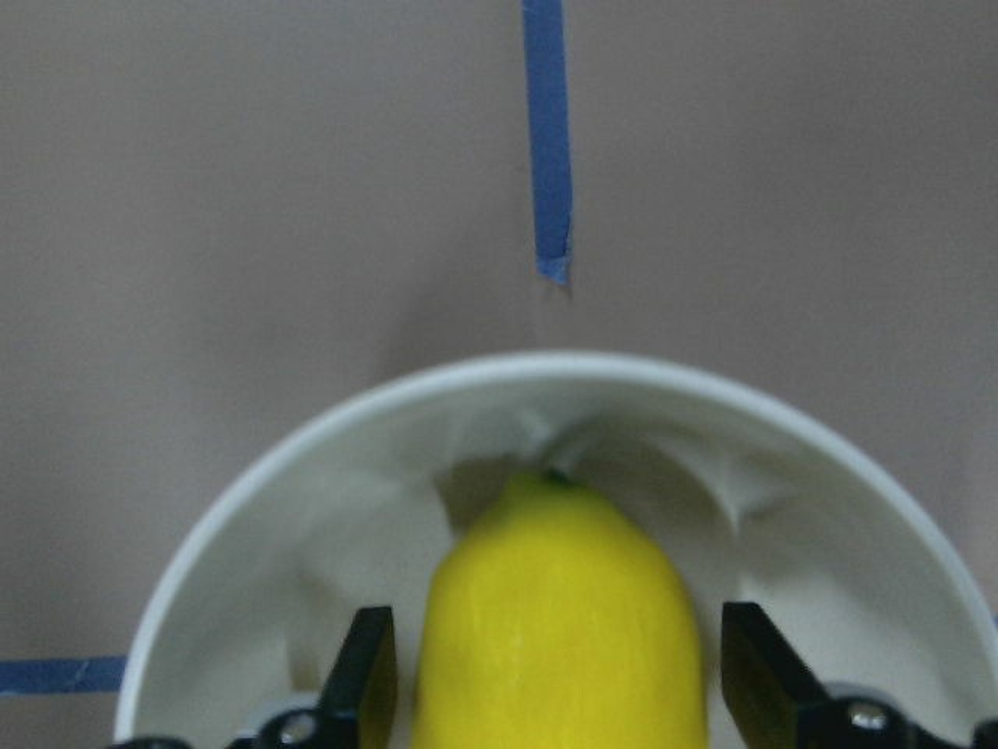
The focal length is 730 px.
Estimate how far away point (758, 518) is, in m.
0.185
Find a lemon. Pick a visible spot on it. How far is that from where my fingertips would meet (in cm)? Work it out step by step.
Where the fingertips would meet: pixel (555, 635), depth ≈ 16.0 cm
Lemon: pixel (554, 610), depth ≈ 13.3 cm
Ahead = object depth - fingertip depth = 13.3 - 16.0 = -2.7 cm
Right of the fingertips ≈ -0.2 cm
Down from the fingertips ≈ -1.4 cm
Distance = √(ahead² + right² + down²) = √((-2.7)² + (-0.2)² + (-1.4)²) = 3.0 cm
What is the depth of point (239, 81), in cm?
18.5
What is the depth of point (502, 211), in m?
0.184
